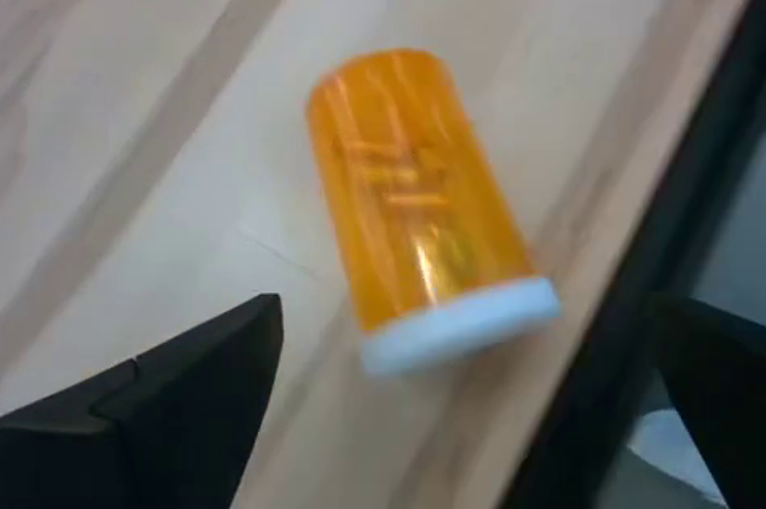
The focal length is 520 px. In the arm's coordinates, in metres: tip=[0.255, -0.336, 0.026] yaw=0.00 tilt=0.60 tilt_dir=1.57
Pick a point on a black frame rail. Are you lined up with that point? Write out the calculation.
Black frame rail: pixel (653, 255)
Where the gripper would land, going straight down: (465, 316)
Gap right in the image ≈ 0.056 m
Gap up in the image ≈ 0.020 m
Image right, in the arm's axes = (cos(yaw), sin(yaw)) = (cos(0.00), sin(0.00)) = (1.000, 0.000)
Image up, in the arm's axes = (-sin(yaw), cos(yaw)) = (0.000, 1.000)
Move = gap right × image right + gap up × image up = 0.056 × (1.000, 0.000) + 0.020 × (0.000, 1.000) = (0.056, 0.020) m
New position = tip + move = (0.255, -0.336) + (0.056, 0.020) = (0.311, -0.316) m
Distance to move = √(0.056² + 0.020²) = 0.059 m
Lined up (within 0.02 m)? 0.059 ≥ 0.02, so no
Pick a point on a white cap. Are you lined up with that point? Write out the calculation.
White cap: pixel (460, 325)
Where the gripper would land, going straight down: (465, 316)
Gap right in the image ≈ -0.002 m
Gap up in the image ≈ -0.002 m
Image right, in the arm's axes = (cos(yaw), sin(yaw)) = (cos(0.00), sin(0.00)) = (1.000, 0.000)
Image up, in the arm's axes = (-sin(yaw), cos(yaw)) = (0.000, 1.000)
Move = gap right × image right + gap up × image up = -0.002 × (1.000, 0.000) + (-0.002) × (0.000, 1.000) = (-0.002, -0.002) m
New position = tip + move = (0.255, -0.336) + (-0.002, -0.002) = (0.253, -0.338) m
Distance to move = √((-0.002)² + (-0.002)²) = 0.003 m
Lined up (within 0.02 m)? 0.003 < 0.02, so yes
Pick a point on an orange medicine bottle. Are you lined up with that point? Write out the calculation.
Orange medicine bottle: pixel (420, 205)
Where the gripper would land, going straight down: (465, 316)
Gap right in the image ≈ -0.009 m
Gap up in the image ≈ 0.022 m
Image right, in the arm's axes = (cos(yaw), sin(yaw)) = (cos(0.00), sin(0.00)) = (1.000, 0.000)
Image up, in the arm's axes = (-sin(yaw), cos(yaw)) = (0.000, 1.000)
Move = gap right × image right + gap up × image up = -0.009 × (1.000, 0.000) + 0.022 × (0.000, 1.000) = (-0.009, 0.022) m
New position = tip + move = (0.255, -0.336) + (-0.009, 0.022) = (0.246, -0.314) m
Distance to move = √((-0.009)² + 0.022²) = 0.024 m
Lined up (within 0.02 m)? 0.024 ≥ 0.02, so no
